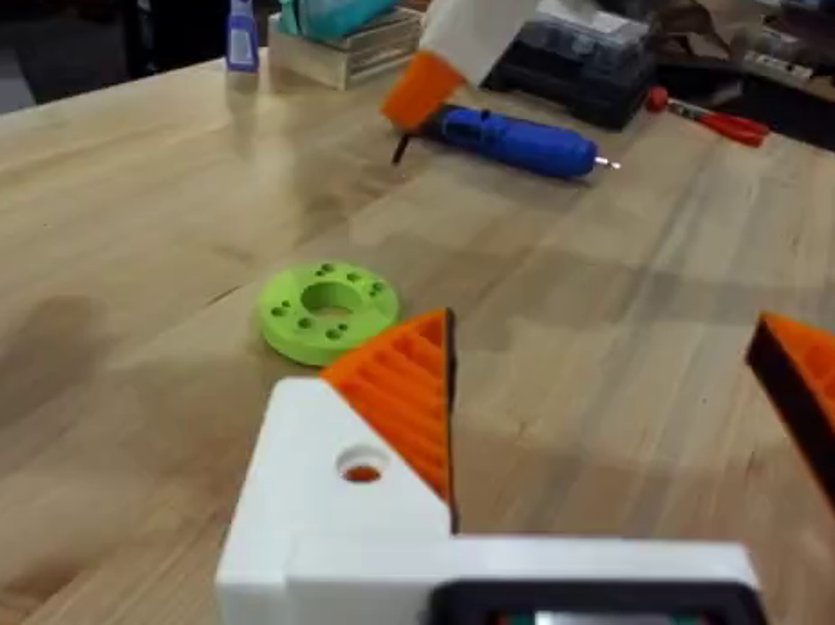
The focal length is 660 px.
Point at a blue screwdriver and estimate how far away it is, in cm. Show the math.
Pixel: (523, 141)
Edges: (515, 167), (525, 121)
Size in pixels = sqrt((525 - 515)^2 + (167 - 121)^2) = 47 px
Physical size: about 4.5 cm
Distance = focal length * physical size / size in pixels = 660 * 4.5 / 47 = 63.2 cm
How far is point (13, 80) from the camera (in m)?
1.22
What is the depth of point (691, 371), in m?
0.46
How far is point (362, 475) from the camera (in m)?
0.14
